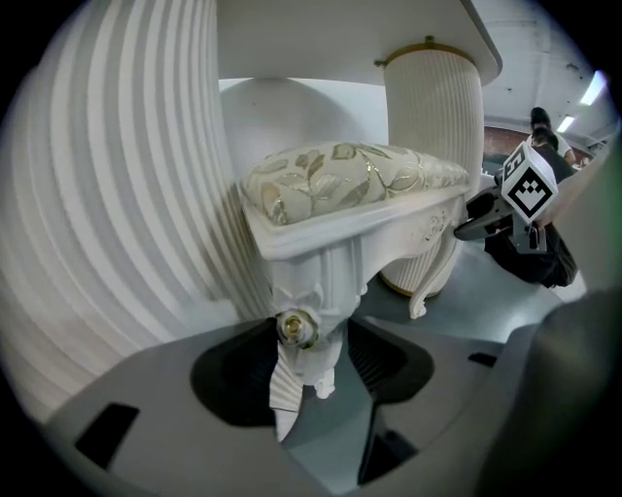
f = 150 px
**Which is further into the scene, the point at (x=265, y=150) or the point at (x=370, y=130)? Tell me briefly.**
My answer is the point at (x=370, y=130).

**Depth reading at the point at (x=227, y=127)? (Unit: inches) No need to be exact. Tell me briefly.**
Approximately 14 inches.

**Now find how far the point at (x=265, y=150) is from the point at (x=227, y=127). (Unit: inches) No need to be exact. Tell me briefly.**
Estimated: 6 inches.

